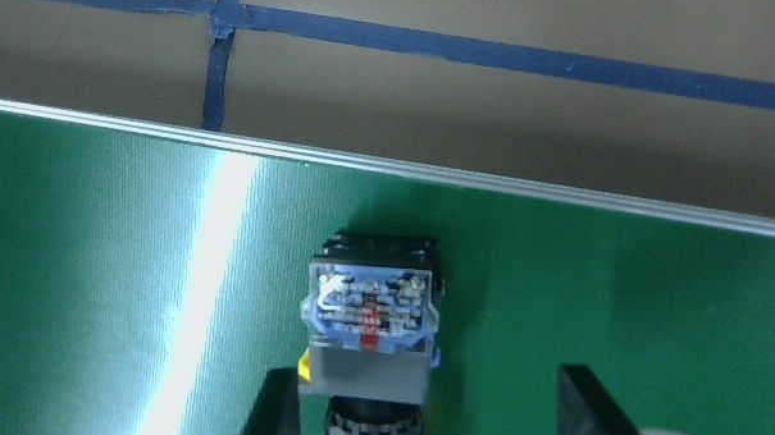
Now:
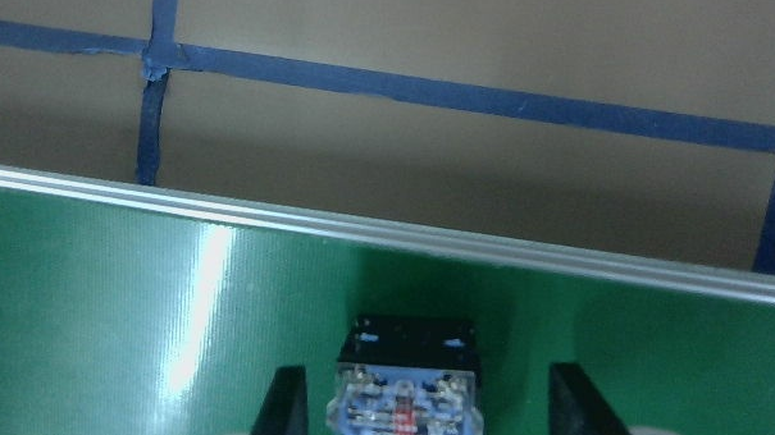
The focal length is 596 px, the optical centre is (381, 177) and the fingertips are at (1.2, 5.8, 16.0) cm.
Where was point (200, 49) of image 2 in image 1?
[264, 9]
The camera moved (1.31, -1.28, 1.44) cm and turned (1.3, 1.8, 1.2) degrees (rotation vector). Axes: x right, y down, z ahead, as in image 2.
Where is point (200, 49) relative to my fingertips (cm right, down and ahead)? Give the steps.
Match in image 1: (264, 9)
Lens distortion: small
With the camera's turn undone = (264, 9) rotated by (-1.3, -1.8, -1.2) degrees = (242, 25)
Shift in x = 242 − 200 = 42 px
Pixels from centre = 242 − 381 = -139 px
Depth = (focal length × move right − pixels from centre × move ahead) ÷ shift = (596 × 1.31 − (-139) × 1.44) ÷ 42 = (780.76 − (-200.16)) ÷ 42 = 980.92 ÷ 42 = 23.4 cm
Right of the camera = (x − centre x) × depth ÷ focal length = (200 − 381) × 23.4 ÷ 596 = -7.1 cm
Down from the camera = (y − centre y) × depth ÷ focal length = (49 − 177) × 23.4 ÷ 596 = -5.0 cm
From the fingertips = (right, down, depth) − fingertips = (-7.1, -5.0, 23.4) − (1.2, 5.8, 16.0) = (-8.3, -10.8, 7.4) cm
Is that point where the fingertips would close? no
